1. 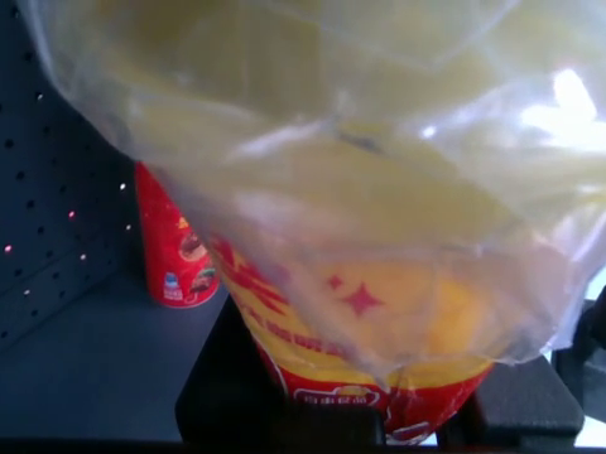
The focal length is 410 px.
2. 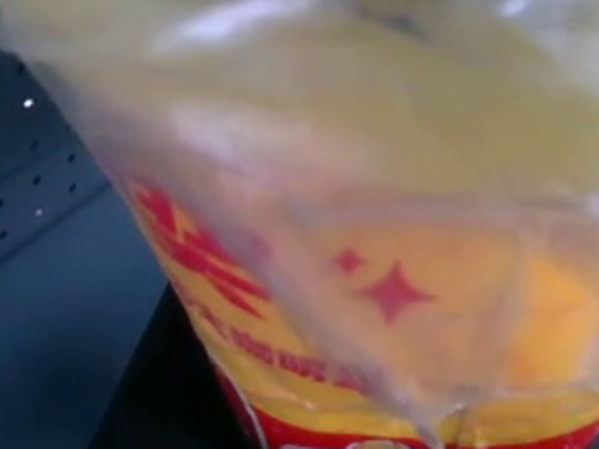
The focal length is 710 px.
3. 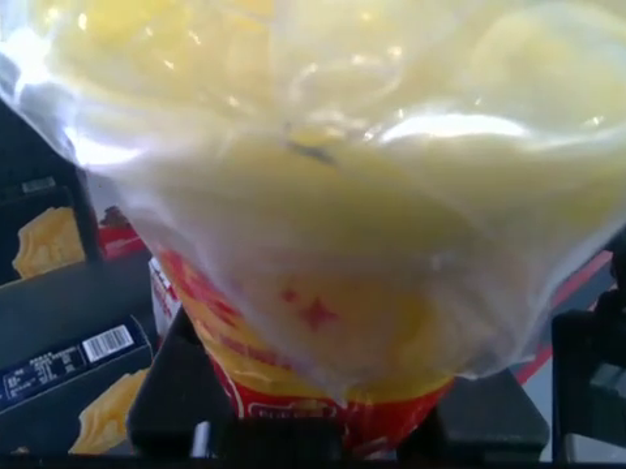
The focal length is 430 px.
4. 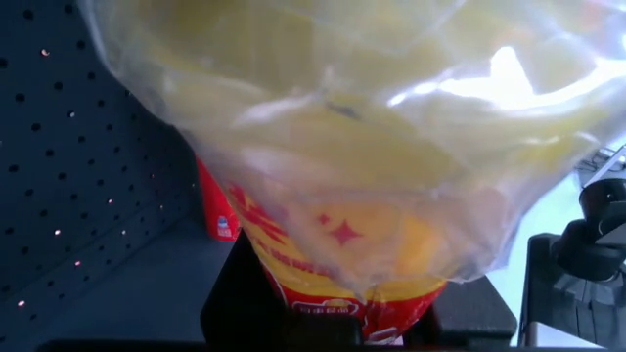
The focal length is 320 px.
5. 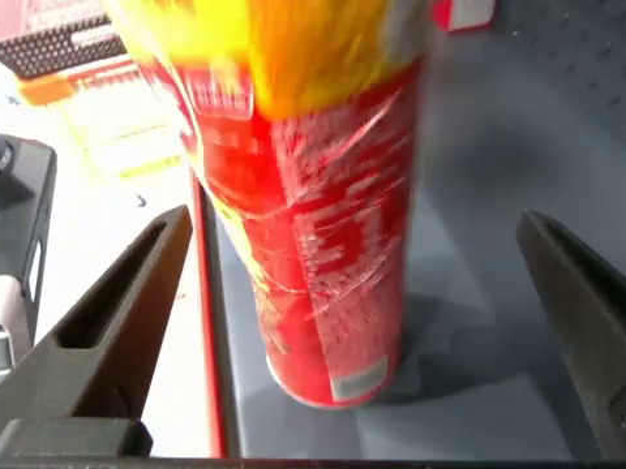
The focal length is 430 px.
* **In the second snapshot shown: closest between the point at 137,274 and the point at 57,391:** the point at 57,391
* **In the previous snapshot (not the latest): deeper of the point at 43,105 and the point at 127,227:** the point at 127,227
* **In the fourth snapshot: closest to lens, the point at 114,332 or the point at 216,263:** the point at 114,332
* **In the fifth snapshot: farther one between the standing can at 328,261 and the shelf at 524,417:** the shelf
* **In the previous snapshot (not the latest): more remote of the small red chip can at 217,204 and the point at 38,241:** the small red chip can at 217,204
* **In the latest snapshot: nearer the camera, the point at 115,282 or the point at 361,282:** the point at 115,282
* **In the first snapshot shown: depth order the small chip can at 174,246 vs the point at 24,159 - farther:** the small chip can at 174,246
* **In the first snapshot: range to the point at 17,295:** 31.7 centimeters
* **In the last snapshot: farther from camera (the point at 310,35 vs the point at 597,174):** the point at 597,174
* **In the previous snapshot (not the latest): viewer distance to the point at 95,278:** 32.6 centimeters
